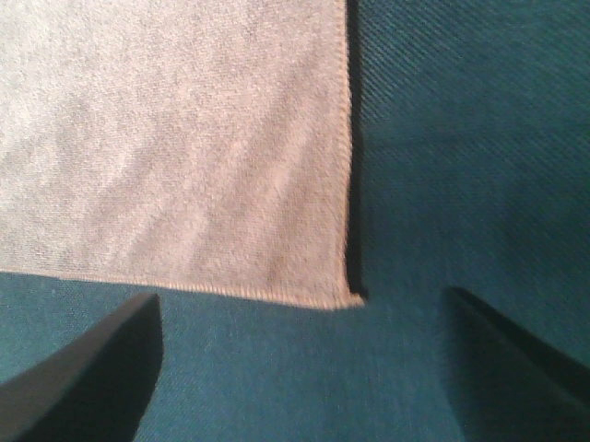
Say the depth of the spot at column 532, row 424.
Answer: Approx. 0.077 metres
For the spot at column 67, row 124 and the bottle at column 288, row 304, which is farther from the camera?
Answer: I don't see the bottle anywhere in the frame.
Locate the towel with one point.
Answer: column 184, row 139
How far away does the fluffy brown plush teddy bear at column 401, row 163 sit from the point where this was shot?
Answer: No fluffy brown plush teddy bear in view, so I can't say.
